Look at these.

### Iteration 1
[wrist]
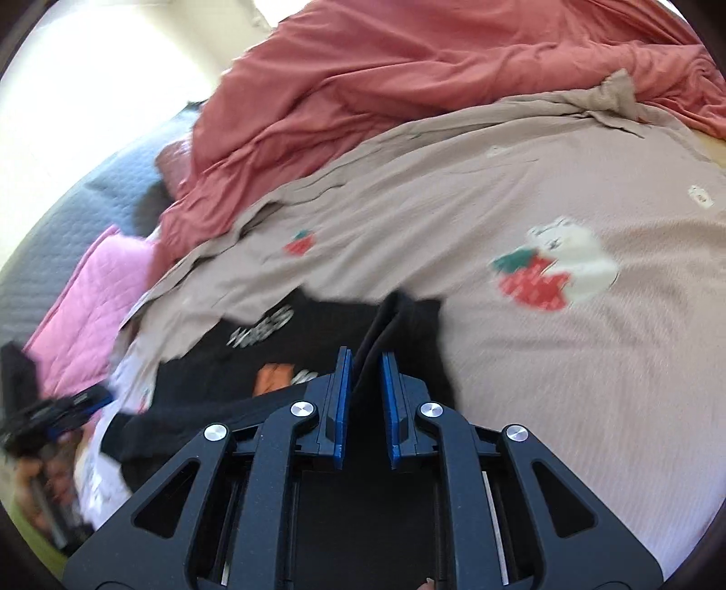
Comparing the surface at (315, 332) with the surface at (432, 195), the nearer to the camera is the surface at (315, 332).

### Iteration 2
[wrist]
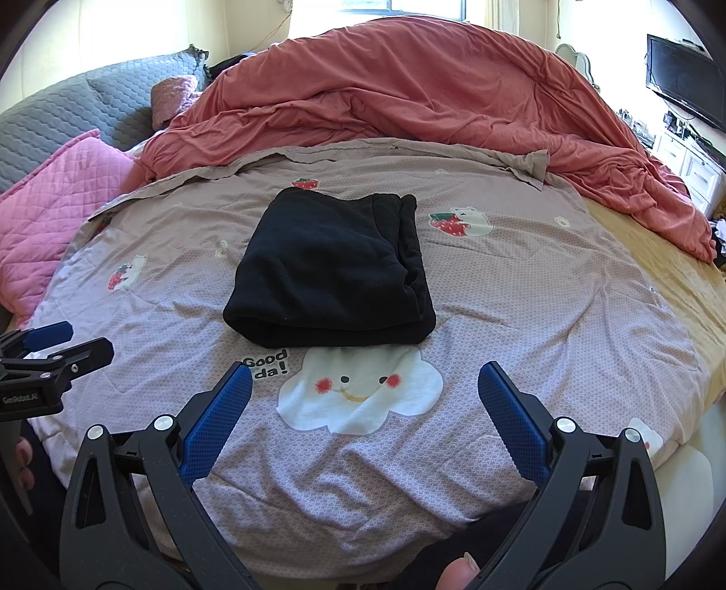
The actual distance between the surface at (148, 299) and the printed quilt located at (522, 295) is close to 49.3cm.
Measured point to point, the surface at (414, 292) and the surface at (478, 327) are 7.8cm apart.
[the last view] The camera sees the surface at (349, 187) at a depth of 48.1cm.
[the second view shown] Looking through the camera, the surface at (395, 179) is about 51.0cm away.
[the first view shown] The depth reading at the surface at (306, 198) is 45.2cm.
